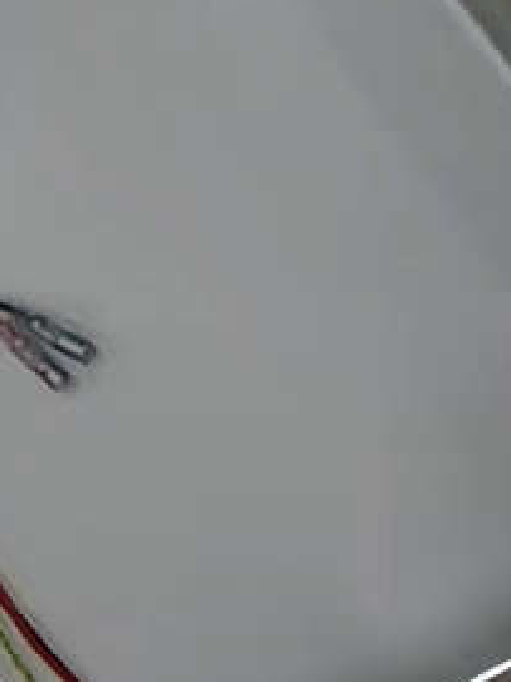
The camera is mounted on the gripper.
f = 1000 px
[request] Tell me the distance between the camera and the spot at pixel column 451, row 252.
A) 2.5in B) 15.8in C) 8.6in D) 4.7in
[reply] C)
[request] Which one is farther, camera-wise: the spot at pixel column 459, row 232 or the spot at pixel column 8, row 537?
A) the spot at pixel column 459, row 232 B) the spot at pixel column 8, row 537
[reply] B)
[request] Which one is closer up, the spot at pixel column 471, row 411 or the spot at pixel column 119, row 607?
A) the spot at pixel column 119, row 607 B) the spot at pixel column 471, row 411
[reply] B)
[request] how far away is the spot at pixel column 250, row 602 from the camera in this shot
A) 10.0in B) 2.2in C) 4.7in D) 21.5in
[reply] A)
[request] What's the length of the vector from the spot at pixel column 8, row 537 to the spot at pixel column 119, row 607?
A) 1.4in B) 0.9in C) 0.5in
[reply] A)
